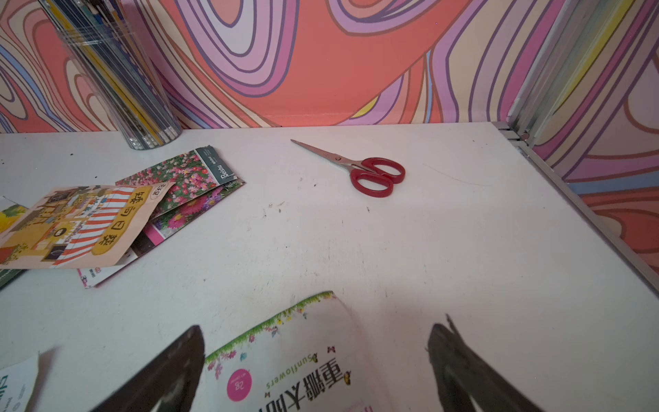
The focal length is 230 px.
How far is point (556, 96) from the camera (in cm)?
32.6
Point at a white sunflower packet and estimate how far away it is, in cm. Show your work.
Location: (303, 356)
Opposite edges: (214, 351), (367, 351)
Size in the image = 367 - 214 = 153 px
Actual size: about 10.8 cm
Distance from the camera = focal length * actual size / size in the image = 230 * 10.8 / 153 = 16.2 cm
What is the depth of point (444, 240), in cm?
21.8
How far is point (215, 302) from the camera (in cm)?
19.1
